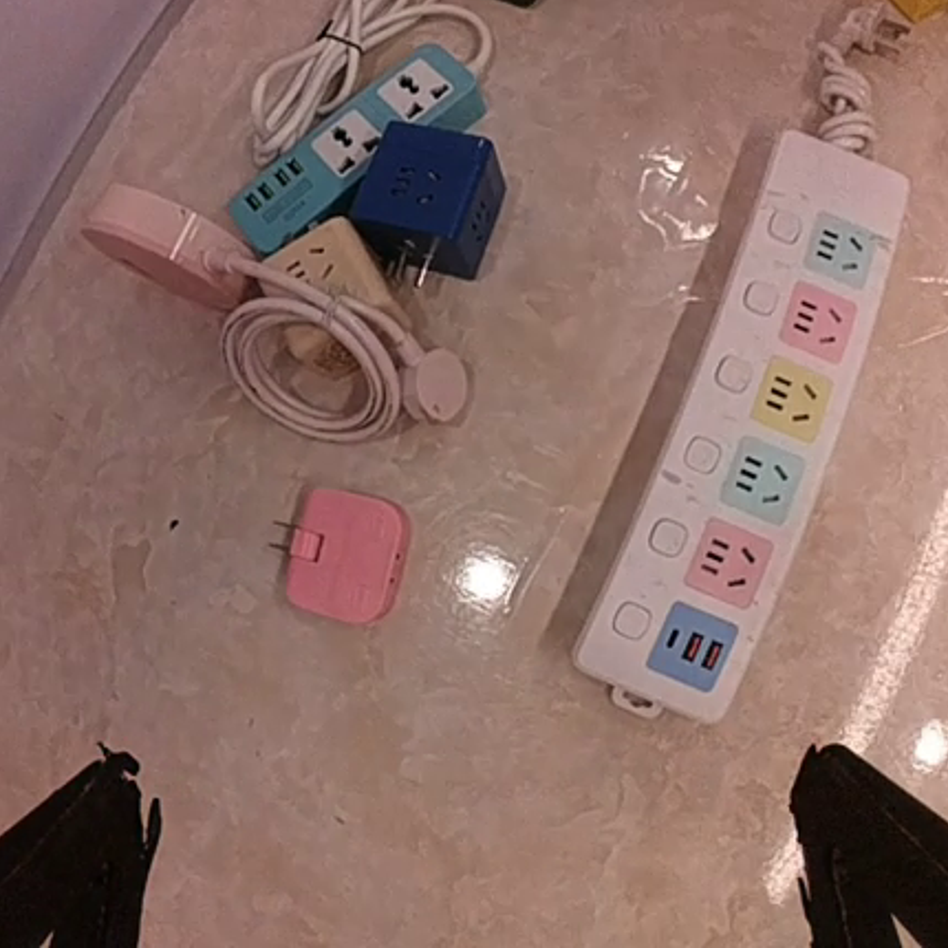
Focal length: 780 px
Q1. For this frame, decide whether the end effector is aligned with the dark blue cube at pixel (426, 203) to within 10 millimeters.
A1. no

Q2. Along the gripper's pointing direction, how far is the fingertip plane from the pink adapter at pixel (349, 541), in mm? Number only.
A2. 263

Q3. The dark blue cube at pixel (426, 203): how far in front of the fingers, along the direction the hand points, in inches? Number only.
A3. 12.6

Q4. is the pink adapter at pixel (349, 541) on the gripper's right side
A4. no

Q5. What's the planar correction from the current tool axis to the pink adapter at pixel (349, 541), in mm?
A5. 55 to the left, 141 down

